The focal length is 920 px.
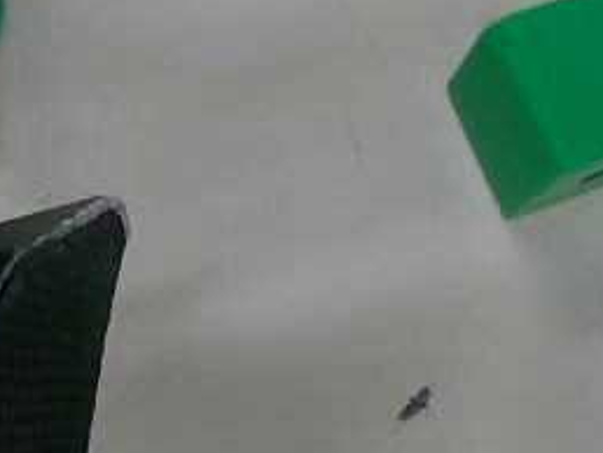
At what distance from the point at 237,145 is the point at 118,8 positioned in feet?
0.11

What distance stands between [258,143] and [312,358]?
3.8cm

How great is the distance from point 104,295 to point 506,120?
79mm

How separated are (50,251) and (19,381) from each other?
0.47 inches

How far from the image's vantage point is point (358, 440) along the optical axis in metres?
0.15

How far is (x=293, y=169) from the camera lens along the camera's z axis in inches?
6.37

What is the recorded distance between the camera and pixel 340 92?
16.7 centimetres

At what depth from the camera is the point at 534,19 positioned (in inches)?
5.68

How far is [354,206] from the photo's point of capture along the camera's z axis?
0.16 m

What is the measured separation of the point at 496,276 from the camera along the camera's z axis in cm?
16.2

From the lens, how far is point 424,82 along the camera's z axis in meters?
0.17

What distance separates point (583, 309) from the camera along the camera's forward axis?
0.16 metres

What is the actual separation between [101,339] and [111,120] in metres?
0.07

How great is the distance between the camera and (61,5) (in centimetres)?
16.3

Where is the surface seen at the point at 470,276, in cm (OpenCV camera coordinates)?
(3.0, 0.9, 16.2)

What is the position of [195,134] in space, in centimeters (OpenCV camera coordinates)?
(-1.8, -1.6, 16.0)

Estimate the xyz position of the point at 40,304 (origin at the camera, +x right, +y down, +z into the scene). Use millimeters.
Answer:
(-22, 6, 79)
